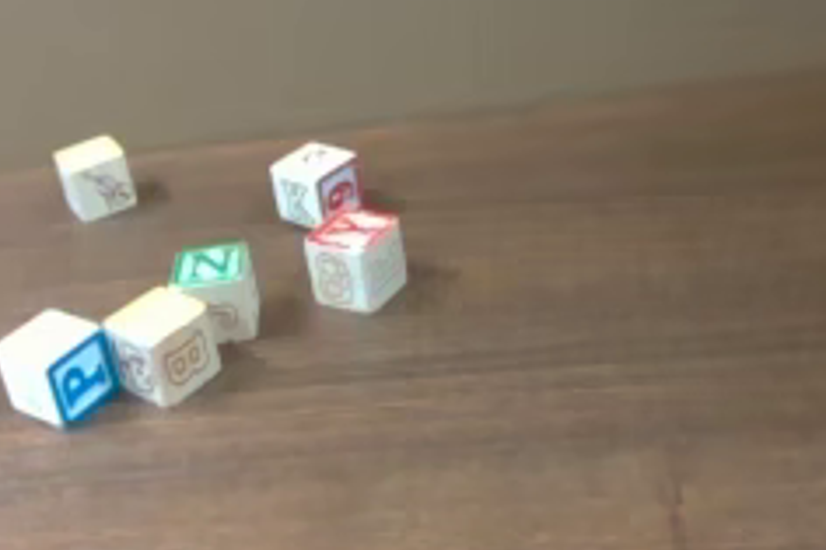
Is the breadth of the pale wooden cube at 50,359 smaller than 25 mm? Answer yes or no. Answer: No.
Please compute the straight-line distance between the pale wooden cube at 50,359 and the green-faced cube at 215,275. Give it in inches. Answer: 2.8 in.
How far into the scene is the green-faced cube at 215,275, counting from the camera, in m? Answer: 0.455 m.
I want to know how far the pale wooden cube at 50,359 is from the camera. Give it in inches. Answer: 16.5 in.
